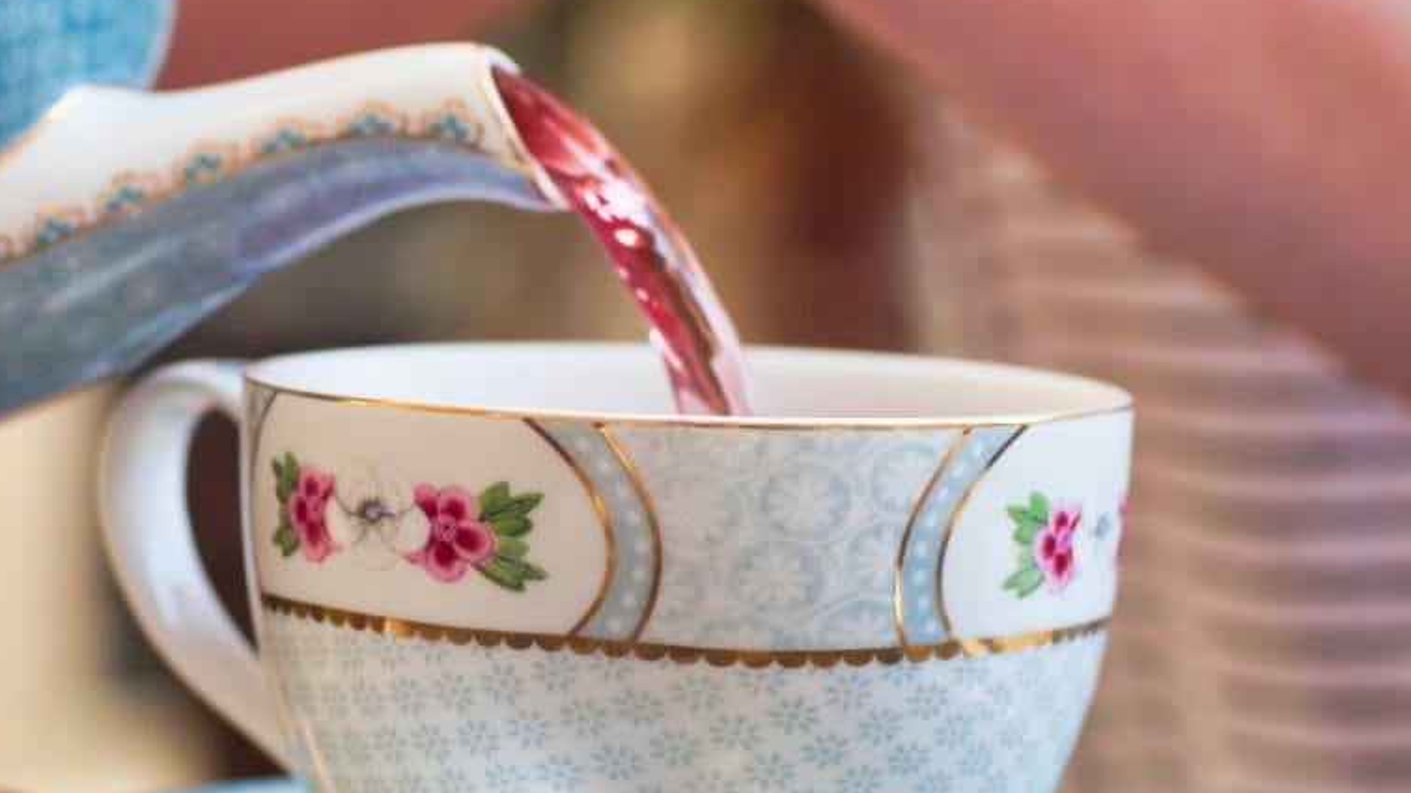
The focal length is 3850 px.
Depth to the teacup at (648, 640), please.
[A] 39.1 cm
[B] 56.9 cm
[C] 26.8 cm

A

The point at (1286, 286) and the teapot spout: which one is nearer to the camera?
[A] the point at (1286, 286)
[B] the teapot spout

B

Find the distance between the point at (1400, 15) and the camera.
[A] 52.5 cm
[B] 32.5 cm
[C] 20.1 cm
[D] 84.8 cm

A

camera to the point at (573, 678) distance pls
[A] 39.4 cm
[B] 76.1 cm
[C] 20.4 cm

A

